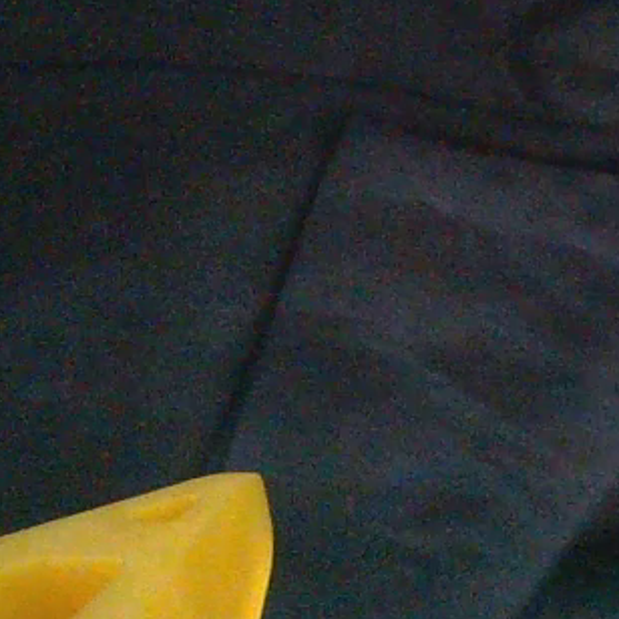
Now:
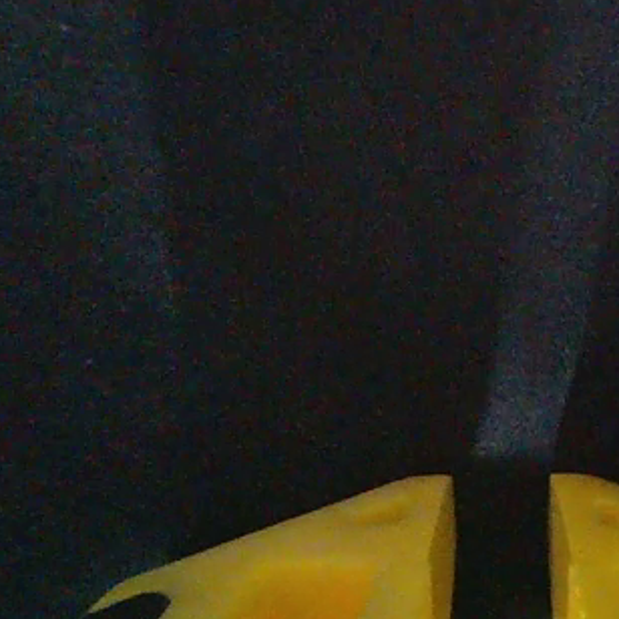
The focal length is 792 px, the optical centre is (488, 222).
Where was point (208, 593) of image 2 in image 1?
on the gripper
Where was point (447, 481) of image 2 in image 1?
on the gripper
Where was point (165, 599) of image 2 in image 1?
on the gripper
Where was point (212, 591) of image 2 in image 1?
on the gripper
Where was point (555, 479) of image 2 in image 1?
on the gripper
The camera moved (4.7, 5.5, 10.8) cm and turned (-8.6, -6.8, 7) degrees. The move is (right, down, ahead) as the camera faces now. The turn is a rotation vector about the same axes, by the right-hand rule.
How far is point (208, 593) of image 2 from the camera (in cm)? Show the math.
Match in image 1: it moves with the camera, so can't triangulate
Estimated depth ~ 6.4 cm
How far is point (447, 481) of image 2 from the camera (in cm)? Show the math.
Match in image 1: it moves with the camera, so can't triangulate
Estimated depth ~ 8.7 cm
